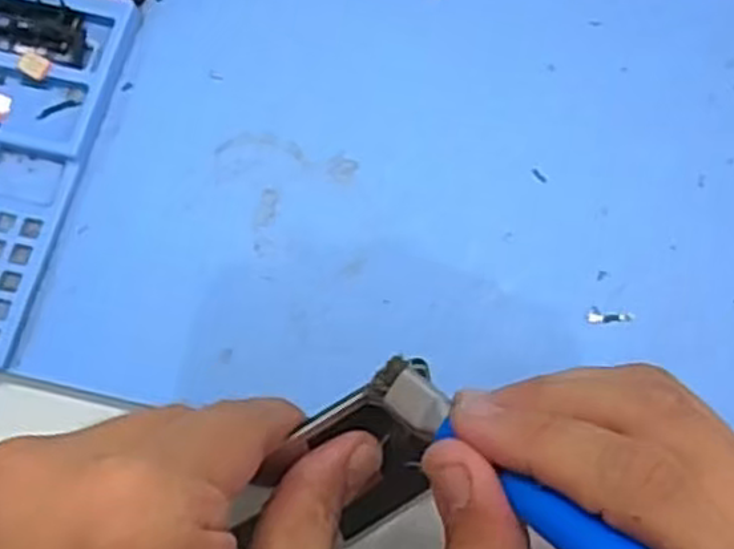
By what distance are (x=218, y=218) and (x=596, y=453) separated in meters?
0.19

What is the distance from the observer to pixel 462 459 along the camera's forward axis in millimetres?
217

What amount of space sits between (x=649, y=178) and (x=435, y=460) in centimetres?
17.3

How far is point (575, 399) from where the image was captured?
0.22 metres

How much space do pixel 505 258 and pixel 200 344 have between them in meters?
0.12

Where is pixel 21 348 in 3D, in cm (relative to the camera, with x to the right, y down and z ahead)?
(-12.2, 2.6, 33.6)

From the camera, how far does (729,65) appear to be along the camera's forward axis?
355 millimetres

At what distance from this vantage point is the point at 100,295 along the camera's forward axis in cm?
34.3

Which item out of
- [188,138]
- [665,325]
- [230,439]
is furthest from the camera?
[188,138]

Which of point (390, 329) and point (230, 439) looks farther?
point (390, 329)

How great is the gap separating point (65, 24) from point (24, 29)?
0.051 ft

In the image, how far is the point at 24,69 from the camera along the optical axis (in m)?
0.36

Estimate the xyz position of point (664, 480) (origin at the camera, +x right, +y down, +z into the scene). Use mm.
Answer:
(64, 44, 193)

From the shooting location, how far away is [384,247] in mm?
343

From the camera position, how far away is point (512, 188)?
1.136ft

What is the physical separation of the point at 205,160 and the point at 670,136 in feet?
0.60

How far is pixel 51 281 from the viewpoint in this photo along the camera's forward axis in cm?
34.4

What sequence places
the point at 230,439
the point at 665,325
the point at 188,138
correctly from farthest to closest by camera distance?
the point at 188,138
the point at 665,325
the point at 230,439

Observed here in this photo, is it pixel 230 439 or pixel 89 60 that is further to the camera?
pixel 89 60

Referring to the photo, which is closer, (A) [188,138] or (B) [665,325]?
(B) [665,325]

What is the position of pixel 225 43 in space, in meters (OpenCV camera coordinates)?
(-0.057, -0.094, 0.372)

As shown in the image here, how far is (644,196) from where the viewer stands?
340 millimetres

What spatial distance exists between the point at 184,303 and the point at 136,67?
10.0 centimetres
